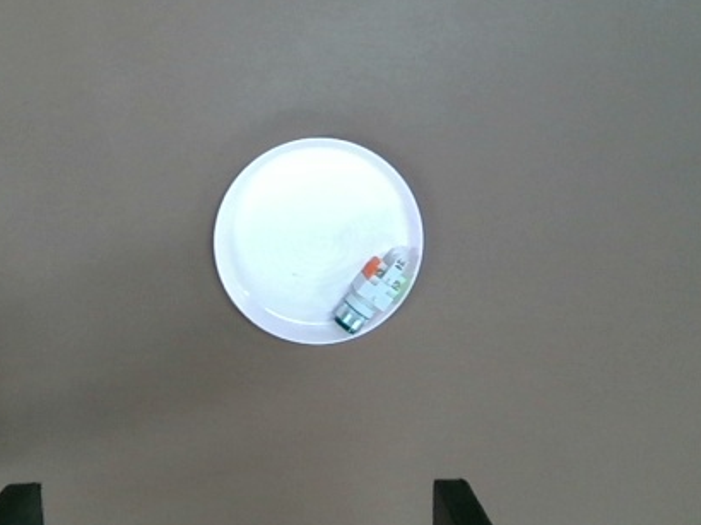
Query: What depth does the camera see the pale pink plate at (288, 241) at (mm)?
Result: 596 mm.
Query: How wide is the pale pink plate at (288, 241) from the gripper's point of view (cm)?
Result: 18.5 cm.
